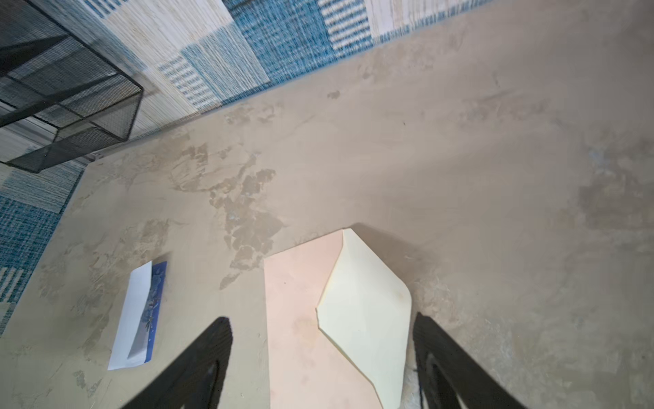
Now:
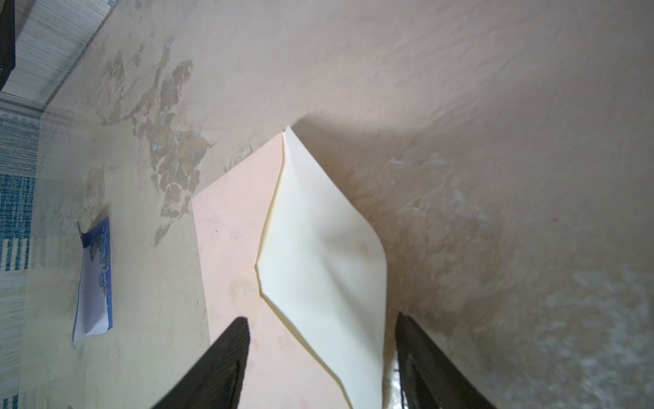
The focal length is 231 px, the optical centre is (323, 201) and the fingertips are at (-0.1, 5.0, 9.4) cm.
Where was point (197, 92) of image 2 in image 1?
[277, 190]
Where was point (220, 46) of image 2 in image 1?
[300, 169]
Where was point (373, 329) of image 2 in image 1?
[400, 349]
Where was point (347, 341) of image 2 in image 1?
[381, 357]
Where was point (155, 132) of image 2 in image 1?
[233, 207]
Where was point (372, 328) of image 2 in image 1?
[400, 348]
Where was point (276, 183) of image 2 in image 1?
[336, 257]
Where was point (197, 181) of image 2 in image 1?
[269, 247]
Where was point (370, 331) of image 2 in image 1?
[398, 350]
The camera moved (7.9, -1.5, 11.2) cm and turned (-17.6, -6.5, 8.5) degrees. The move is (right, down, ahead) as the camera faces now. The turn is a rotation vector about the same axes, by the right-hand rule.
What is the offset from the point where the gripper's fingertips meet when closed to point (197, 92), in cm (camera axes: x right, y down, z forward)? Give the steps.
In image 1: (277, 190)
Lens distortion: small
Corrected for the turn = (277, 190) rotated by (17.6, 6.5, -8.5) degrees = (295, 122)
Shift in x = 295 − 197 = 98 px
Pixels from centre = 295 − 323 = -28 px
Depth = (focal length × move right − pixels from centre × move ahead) ÷ shift = (231 × 7.9 − (-28) × 11.2) ÷ 98 = (1824.9 − (-313.6)) ÷ 98 = 2138.5 ÷ 98 = 21.8 cm
Right of the camera ≈ -12.0 cm
Down from the camera ≈ -9.6 cm
From the fingertips = (right, down, depth) − fingertips = (-12.0, -9.6, 21.8) − (-0.1, 5.0, 9.4) = (-11.9, -14.6, 12.4) cm
Between the fingers? no
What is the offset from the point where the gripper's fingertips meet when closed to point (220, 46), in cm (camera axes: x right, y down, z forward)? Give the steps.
In image 1: (300, 169)
Lens distortion: small
Corrected for the turn = (300, 169) rotated by (17.6, 6.5, -8.5) degrees = (315, 94)
Shift in x = 315 − 220 = 95 px
Pixels from centre = 315 − 323 = -8 px
Depth = (focal length × move right − pixels from centre × move ahead) ÷ shift = (231 × 7.9 − (-8) × 11.2) ÷ 95 = (1824.9 − (-89.6)) ÷ 95 = 1914.5 ÷ 95 = 20.2 cm
Right of the camera ≈ -9.0 cm
Down from the camera ≈ -12.8 cm
From the fingertips = (right, down, depth) − fingertips = (-9.0, -12.8, 20.2) − (-0.1, 5.0, 9.4) = (-8.9, -17.8, 10.8) cm
Between the fingers? no
